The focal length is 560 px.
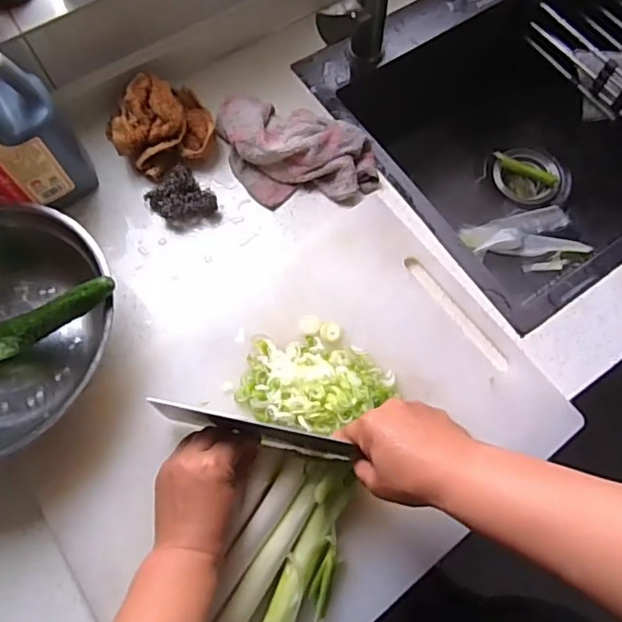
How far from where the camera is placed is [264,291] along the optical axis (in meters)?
0.630

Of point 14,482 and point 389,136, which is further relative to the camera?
point 389,136

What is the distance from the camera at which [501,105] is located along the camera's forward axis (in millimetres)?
1079

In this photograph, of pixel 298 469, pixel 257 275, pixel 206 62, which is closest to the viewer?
pixel 298 469

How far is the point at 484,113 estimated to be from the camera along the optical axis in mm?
1093

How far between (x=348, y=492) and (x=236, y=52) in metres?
0.576

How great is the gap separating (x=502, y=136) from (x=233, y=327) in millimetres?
782

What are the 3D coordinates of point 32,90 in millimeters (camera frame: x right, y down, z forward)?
(-279, -224, 543)

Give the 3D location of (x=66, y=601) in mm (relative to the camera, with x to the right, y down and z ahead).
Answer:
(-224, 259, 550)

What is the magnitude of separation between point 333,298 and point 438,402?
0.506ft

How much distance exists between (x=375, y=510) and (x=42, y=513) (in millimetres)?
317

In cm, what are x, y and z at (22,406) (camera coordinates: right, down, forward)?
(-29.9, 9.3, 59.9)

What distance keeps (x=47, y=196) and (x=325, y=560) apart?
0.479m

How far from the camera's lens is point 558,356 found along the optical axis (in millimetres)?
613

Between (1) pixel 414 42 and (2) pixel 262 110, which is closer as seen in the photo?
(2) pixel 262 110

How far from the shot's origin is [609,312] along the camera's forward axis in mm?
632

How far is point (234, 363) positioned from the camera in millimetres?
596

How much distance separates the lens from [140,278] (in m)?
0.644

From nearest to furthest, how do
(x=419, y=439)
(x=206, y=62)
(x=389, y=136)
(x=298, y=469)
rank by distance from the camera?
(x=419, y=439)
(x=298, y=469)
(x=206, y=62)
(x=389, y=136)

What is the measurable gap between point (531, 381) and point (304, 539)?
0.906 feet

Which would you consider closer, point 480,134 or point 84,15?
point 84,15

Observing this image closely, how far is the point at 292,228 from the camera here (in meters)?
0.661

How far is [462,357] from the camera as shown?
1.969ft
